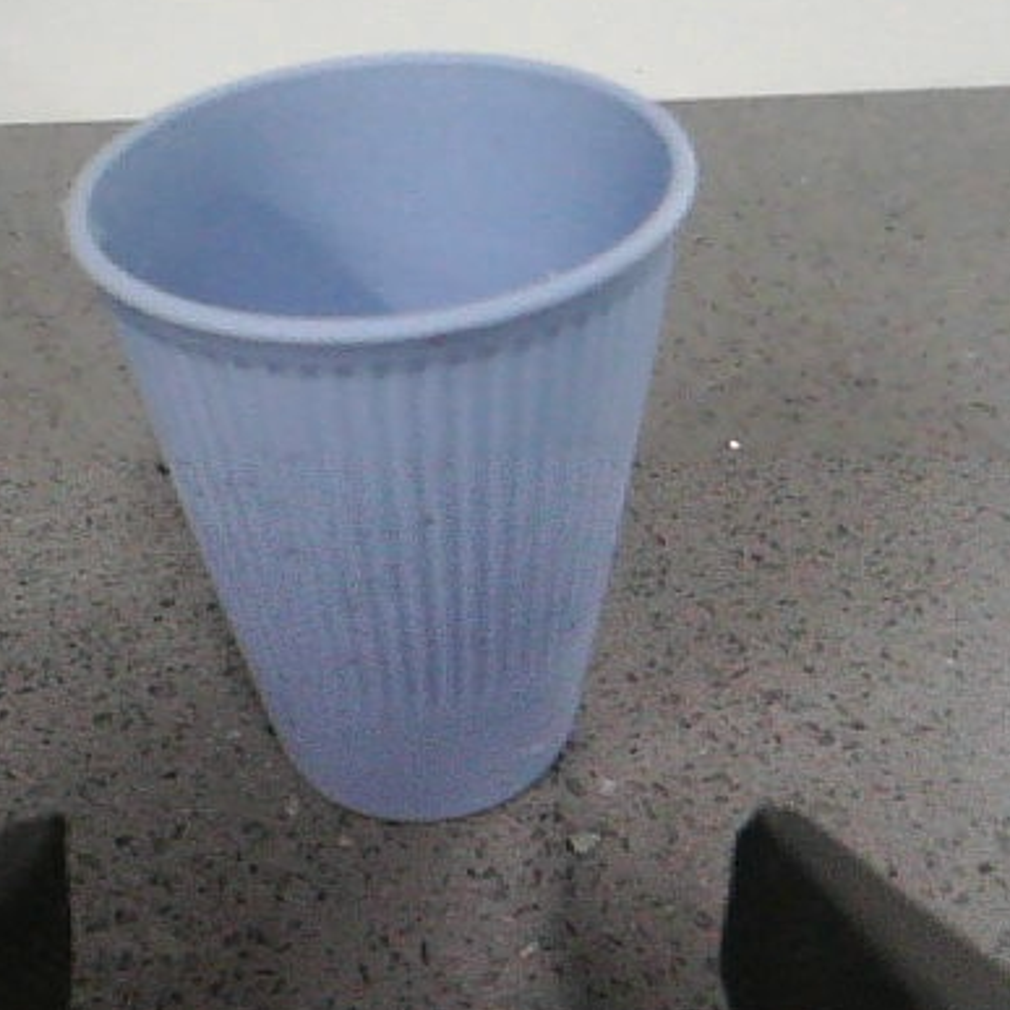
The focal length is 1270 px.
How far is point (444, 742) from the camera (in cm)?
20.3
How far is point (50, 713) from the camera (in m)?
0.248
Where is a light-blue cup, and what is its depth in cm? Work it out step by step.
Position in the image: (384, 272)
Endpoints: (324, 62), (583, 678)
Size in the image = sqrt((583 - 324)^2 + (678 - 62)^2) = 668 px
Physical size ≈ 10.6 cm
Distance from the camera = focal length * physical size / size in the image = 1270 * 10.6 / 668 = 20.2 cm
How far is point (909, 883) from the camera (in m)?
0.207
